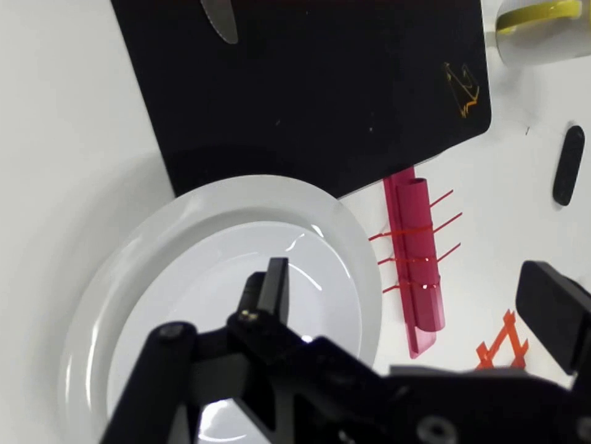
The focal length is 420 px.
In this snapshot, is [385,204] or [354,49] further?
[385,204]

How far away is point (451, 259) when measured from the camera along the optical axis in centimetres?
45.7

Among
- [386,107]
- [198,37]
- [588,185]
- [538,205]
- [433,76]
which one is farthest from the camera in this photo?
[588,185]

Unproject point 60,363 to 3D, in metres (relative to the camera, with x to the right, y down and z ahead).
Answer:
(-0.132, 0.079, 0.245)

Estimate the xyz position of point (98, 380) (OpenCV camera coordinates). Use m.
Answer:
(-0.116, 0.094, 0.257)

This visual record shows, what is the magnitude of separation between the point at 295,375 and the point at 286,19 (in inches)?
10.86

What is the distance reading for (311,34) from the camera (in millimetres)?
315

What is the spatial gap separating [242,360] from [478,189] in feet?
1.42

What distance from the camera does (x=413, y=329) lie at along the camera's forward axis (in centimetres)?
42.3

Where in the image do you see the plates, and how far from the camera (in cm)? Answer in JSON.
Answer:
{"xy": [276, 198], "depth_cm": 28.8}

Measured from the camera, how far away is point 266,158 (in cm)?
30.4

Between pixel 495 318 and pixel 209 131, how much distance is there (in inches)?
17.31

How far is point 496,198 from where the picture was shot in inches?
19.63

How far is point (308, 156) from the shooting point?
326 mm

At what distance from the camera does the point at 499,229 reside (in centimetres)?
51.0

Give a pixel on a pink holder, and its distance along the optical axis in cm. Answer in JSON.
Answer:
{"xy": [417, 258], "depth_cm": 39.4}

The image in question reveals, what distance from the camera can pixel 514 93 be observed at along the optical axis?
49.6cm

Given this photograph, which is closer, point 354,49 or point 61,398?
point 61,398

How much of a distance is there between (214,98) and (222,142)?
28mm
